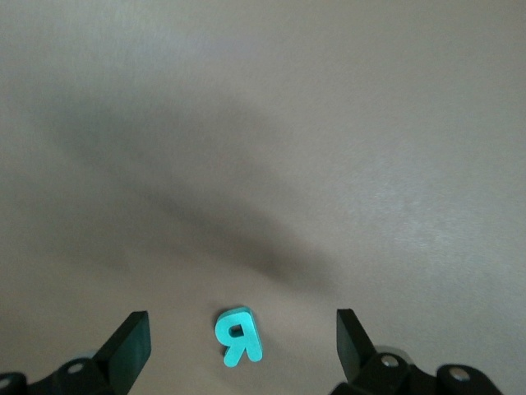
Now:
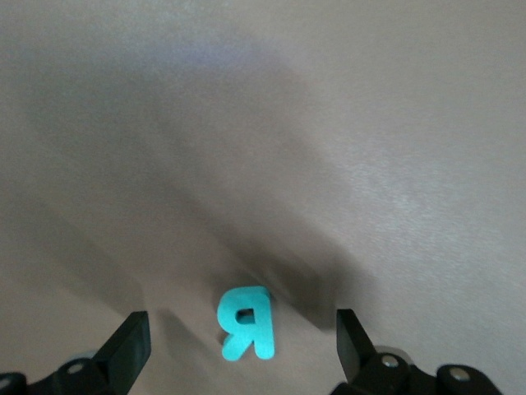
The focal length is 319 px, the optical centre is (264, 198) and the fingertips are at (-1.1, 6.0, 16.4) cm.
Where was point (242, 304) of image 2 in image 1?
[233, 322]
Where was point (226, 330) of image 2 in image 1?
[223, 343]
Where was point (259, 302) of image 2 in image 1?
[245, 318]
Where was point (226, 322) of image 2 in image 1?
[222, 337]
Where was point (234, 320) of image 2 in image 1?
[228, 335]
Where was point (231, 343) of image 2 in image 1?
[229, 353]
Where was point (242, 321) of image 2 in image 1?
[235, 335]
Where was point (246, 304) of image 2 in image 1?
[236, 321]
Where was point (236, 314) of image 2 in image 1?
[229, 330]
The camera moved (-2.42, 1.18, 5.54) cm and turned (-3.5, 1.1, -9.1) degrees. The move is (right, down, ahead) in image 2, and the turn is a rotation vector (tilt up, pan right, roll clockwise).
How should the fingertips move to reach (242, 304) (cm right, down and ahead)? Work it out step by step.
Match in image 1: (233, 322)
Lens distortion: small
Corrected for the turn = (233, 322) rotated by (3.5, -1.1, 9.1) degrees = (210, 294)
Shift in x = 210 - 242 = -32 px
Pixels from centre = 210 - 264 = -54 px
Depth = (focal length * move right - pixels from centre * move ahead) / shift = (319 * (-2.42) - (-54) * 5.54) / (-32) = (-771.98 - (-299.16)) / (-32) = -472.82 / (-32) = 14.8 cm
Right of the camera = (x - centre x) * depth / focal length = (242 - 264) * 14.8 / 319 = -1.0 cm
Down from the camera = (y - centre y) * depth / focal length = (304 - 198) * 14.8 / 319 = 4.9 cm
From the fingertips = (right, down, depth) - fingertips = (-1.0, 4.9, 14.8) - (-1.1, 6.0, 16.4) = (0.1, -1.1, -1.6) cm
Between the fingers? maybe
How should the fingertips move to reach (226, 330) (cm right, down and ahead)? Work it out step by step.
Match in image 1: (223, 343)
Lens distortion: small
Corrected for the turn = (223, 343) rotated by (3.5, -1.1, 9.1) degrees = (197, 312)
Shift in x = 197 - 226 = -29 px
Pixels from centre = 197 - 264 = -67 px
Depth = (focal length * move right - pixels from centre * move ahead) / shift = (319 * (-2.42) - (-67) * 5.54) / (-29) = (-771.98 - (-371.18)) / (-29) = -400.8 / (-29) = 13.8 cm
Right of the camera = (x - centre x) * depth / focal length = (226 - 264) * 13.8 / 319 = -1.6 cm
Down from the camera = (y - centre y) * depth / focal length = (330 - 198) * 13.8 / 319 = 5.7 cm
From the fingertips = (right, down, depth) - fingertips = (-1.6, 5.7, 13.8) - (-1.1, 6.0, 16.4) = (-0.5, -0.3, -2.6) cm
Between the fingers? maybe
